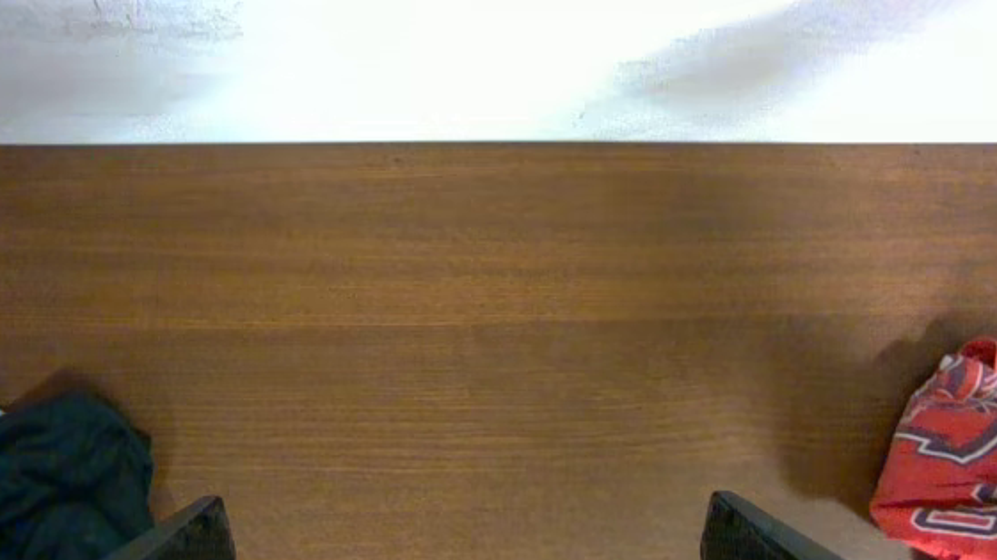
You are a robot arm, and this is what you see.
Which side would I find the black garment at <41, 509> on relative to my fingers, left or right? Left.
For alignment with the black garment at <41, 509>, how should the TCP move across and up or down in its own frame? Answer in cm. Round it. 27 centimetres left, 19 centimetres down.
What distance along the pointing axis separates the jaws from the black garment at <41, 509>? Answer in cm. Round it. 19 centimetres.
